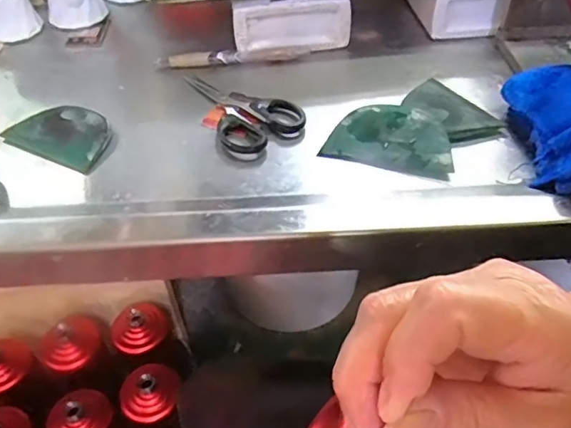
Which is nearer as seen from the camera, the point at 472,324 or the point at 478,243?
the point at 472,324

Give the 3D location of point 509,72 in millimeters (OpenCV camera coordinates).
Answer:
(201, -127, 488)

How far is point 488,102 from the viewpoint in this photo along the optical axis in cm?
46.1

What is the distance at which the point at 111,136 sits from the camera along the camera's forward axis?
1.414 feet

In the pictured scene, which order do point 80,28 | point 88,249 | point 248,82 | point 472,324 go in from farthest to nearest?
point 80,28, point 248,82, point 88,249, point 472,324

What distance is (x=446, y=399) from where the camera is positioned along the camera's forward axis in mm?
171

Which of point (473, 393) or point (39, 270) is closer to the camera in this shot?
point (473, 393)

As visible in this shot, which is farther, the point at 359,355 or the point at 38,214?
the point at 38,214

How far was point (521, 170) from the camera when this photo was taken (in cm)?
39.0

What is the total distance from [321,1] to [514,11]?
174mm

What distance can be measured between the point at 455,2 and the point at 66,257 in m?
0.402

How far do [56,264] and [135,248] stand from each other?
5.7cm

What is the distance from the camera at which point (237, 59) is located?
506mm

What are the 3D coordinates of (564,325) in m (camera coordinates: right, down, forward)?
(0.087, 0.035, 0.166)

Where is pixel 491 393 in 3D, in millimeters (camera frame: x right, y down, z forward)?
(68, 60, 177)

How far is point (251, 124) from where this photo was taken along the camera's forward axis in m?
0.433

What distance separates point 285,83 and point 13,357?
0.566 meters

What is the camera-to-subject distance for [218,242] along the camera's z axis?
0.351 m

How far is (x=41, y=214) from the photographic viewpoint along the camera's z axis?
376mm

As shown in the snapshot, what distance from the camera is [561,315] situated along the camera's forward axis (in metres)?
0.167

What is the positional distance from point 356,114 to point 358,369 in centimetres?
28.0

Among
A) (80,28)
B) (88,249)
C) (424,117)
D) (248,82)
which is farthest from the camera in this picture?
(80,28)
